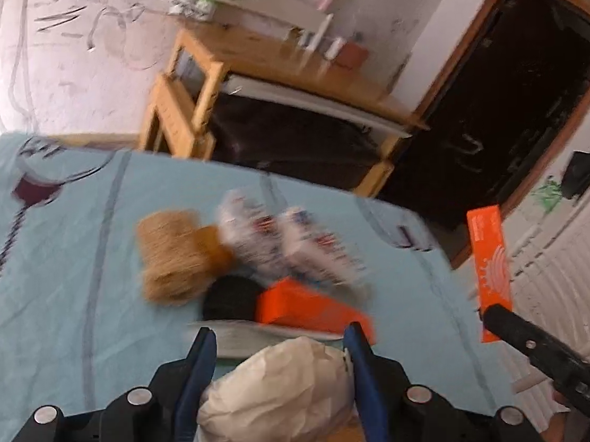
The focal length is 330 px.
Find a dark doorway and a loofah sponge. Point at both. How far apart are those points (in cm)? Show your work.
Dark doorway: pixel (514, 114), depth ~ 171.7 cm
Loofah sponge: pixel (170, 255), depth ~ 20.3 cm
Gap in the image plane ~ 202.4 cm
Depth gap = 171.7 - 20.3 = 151.4 cm
Total distance = sqrt(gap in the image plane**2 + depth gap**2) = sqrt(202.4**2 + 151.4**2) = 252.8 cm
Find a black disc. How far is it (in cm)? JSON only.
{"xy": [232, 298], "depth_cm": 22.3}
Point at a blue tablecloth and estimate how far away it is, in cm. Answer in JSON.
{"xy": [11, 343], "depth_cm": 13.9}
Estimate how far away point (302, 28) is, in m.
1.35
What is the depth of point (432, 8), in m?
1.50
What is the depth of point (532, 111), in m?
1.67
